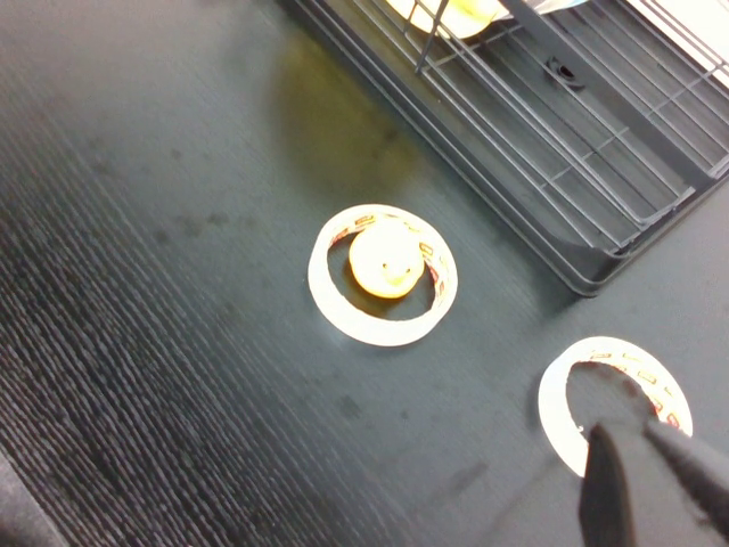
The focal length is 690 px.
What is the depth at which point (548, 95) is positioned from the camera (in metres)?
0.583

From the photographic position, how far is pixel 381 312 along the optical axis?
44.1 cm

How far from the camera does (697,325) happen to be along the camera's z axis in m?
0.515

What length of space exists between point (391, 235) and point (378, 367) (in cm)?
8.4

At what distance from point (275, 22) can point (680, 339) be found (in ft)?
1.264

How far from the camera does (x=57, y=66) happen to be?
459mm

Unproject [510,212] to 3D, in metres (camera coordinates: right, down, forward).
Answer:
(0.109, -0.056, 0.505)

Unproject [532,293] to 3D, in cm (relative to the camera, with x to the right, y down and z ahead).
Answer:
(11.9, 0.3, 48.4)

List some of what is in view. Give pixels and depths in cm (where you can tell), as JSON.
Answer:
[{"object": "rack", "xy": [548, 171], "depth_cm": 52.5}, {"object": "white tape ring", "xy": [570, 392]}]

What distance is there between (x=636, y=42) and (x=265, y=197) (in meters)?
0.416

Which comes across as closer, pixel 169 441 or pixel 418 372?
pixel 169 441

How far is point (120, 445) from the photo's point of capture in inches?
14.14

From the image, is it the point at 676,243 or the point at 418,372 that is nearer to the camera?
the point at 418,372

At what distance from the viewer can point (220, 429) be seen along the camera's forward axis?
37.7cm

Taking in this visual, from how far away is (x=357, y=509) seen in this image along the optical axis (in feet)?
1.236

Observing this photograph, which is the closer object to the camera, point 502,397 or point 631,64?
point 502,397

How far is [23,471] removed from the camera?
1.119 ft

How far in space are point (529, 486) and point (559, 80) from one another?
0.350 metres
